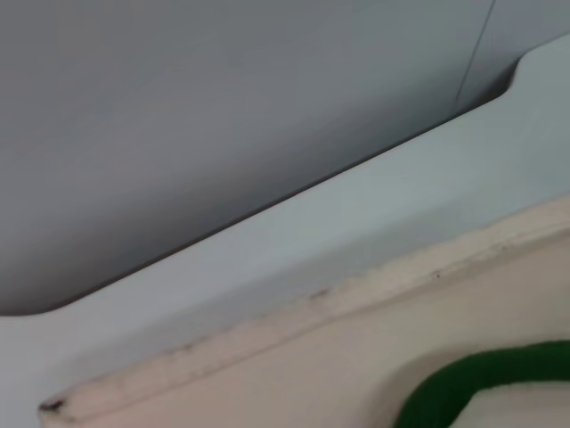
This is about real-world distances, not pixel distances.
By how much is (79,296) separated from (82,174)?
0.093 m

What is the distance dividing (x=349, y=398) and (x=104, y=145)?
0.143m

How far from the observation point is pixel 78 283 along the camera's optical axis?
0.295 meters

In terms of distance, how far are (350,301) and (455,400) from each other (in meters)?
0.047

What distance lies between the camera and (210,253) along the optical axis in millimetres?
281

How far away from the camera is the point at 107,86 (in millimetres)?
213

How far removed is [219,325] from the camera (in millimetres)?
258

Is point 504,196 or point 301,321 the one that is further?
point 504,196

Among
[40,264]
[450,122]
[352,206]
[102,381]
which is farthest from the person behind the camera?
[450,122]

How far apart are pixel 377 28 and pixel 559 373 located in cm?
18.1

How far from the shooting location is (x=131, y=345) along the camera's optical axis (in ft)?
0.824

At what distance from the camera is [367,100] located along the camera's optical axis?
12.62 inches

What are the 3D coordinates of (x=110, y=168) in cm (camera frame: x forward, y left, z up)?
(24.5, 7.6, 2.2)

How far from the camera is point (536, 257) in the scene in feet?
0.688

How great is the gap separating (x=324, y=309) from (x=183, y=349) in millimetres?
50

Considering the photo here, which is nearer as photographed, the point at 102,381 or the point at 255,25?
the point at 102,381

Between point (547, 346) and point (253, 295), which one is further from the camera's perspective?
point (253, 295)

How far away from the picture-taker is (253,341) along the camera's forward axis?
0.185 metres

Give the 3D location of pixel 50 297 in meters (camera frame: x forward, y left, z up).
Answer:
(0.290, 0.121, -0.043)

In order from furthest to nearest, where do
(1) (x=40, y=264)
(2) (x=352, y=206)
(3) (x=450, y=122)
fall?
1. (3) (x=450, y=122)
2. (2) (x=352, y=206)
3. (1) (x=40, y=264)

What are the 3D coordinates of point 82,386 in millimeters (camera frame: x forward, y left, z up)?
(175, 63, -55)

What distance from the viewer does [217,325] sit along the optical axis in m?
0.258

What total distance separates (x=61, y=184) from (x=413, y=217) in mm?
181
